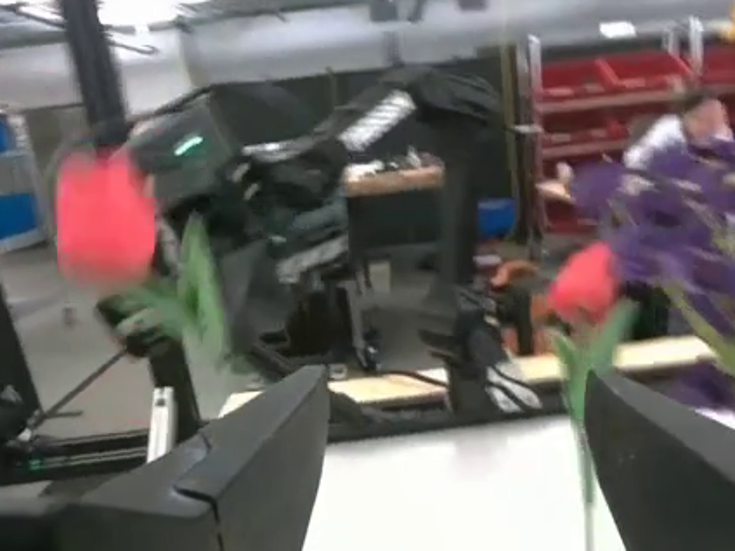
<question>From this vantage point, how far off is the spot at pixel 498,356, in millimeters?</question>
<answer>692</answer>
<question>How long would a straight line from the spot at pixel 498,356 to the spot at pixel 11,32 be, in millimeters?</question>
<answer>4796</answer>
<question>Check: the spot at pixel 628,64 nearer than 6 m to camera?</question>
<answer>Yes.</answer>
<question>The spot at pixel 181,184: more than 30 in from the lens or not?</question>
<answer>No.</answer>
